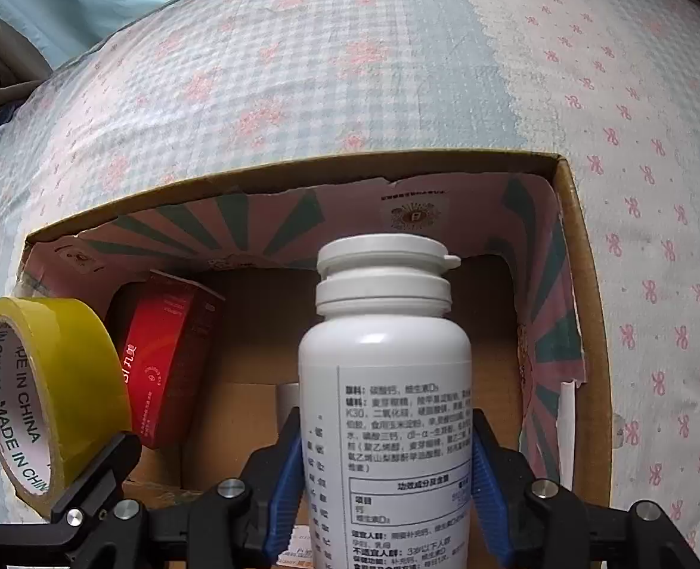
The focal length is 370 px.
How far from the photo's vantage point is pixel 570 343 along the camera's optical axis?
11.2 centimetres

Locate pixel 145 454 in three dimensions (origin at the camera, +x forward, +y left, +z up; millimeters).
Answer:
(217, 155, -118)

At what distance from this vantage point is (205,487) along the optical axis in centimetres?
20.2

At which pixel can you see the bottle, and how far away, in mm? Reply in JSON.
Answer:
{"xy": [384, 389], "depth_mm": 78}

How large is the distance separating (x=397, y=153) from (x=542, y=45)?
0.851 ft

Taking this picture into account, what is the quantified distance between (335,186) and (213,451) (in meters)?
0.18

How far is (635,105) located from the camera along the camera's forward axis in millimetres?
212

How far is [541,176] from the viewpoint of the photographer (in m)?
0.12

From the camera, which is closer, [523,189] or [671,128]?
[523,189]

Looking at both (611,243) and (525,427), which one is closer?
(525,427)

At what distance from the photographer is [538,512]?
6.1 centimetres

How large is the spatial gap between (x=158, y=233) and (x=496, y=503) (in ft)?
0.64

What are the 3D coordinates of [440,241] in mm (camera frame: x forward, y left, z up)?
(183, -46, 23)

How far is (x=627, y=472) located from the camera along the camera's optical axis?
0.501 ft

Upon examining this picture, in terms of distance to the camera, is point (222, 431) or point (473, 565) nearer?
point (473, 565)

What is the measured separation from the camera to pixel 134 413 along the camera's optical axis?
183 millimetres

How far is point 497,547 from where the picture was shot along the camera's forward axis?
6.0 centimetres

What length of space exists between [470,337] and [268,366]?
12.1 cm
